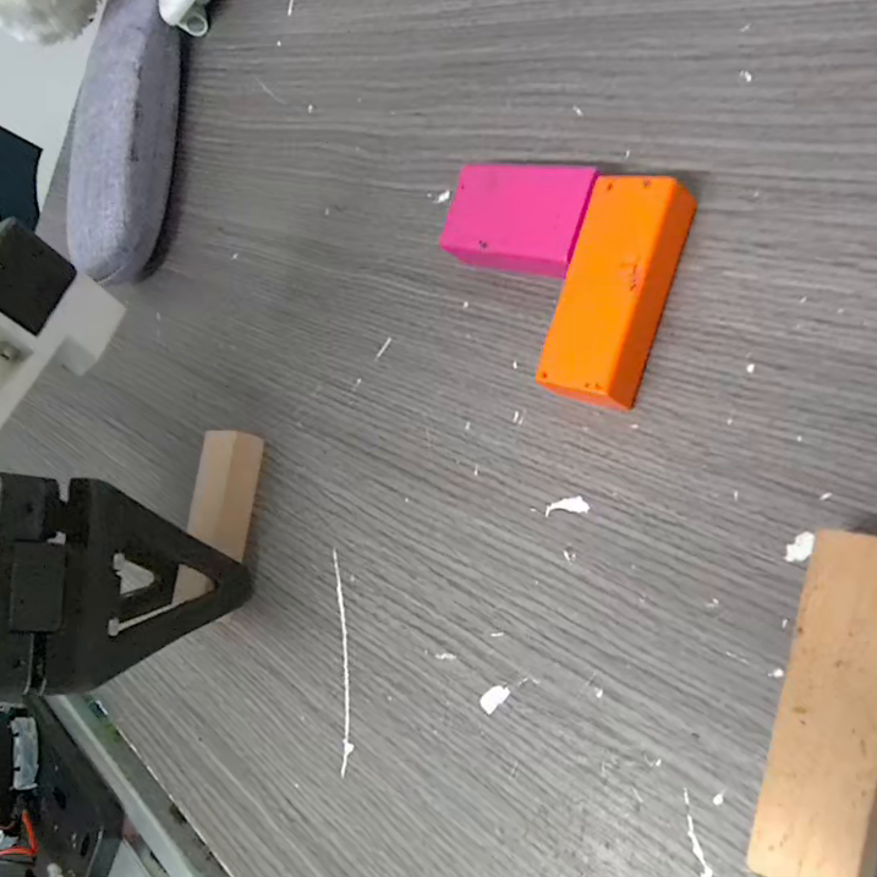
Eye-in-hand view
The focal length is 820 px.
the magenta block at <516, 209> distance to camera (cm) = 26.5
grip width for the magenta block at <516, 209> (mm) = 32
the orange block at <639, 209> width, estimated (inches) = 1.2
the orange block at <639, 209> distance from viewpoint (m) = 0.235
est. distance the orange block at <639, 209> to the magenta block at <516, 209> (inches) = 1.9
